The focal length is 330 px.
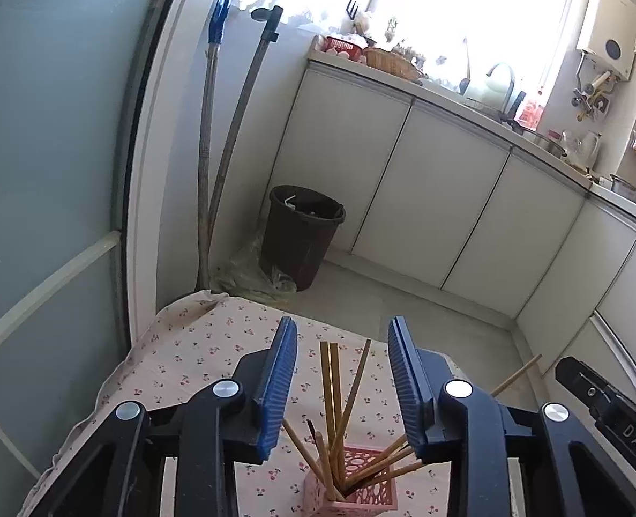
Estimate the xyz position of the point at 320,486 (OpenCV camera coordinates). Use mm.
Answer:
(-2, 229, 276)

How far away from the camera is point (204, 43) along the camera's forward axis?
17.99 inches

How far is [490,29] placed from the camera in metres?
1.281

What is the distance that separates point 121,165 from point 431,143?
3.339ft

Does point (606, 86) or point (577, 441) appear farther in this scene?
point (606, 86)

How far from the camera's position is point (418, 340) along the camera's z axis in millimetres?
1118

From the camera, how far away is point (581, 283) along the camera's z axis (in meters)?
0.895

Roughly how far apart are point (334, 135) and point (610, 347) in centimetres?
116.6

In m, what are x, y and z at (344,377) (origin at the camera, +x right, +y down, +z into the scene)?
(0.040, 0.194, 0.514)

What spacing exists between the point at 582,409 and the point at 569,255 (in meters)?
0.621

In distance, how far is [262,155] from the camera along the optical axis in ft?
3.527

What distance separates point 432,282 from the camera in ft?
4.255

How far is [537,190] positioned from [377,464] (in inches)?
45.59

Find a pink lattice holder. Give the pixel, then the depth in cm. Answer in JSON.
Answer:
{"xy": [352, 490], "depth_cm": 29.0}

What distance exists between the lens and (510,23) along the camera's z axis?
4.023ft

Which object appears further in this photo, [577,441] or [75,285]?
[75,285]

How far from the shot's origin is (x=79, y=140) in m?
0.229

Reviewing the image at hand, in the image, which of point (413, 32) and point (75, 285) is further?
point (413, 32)
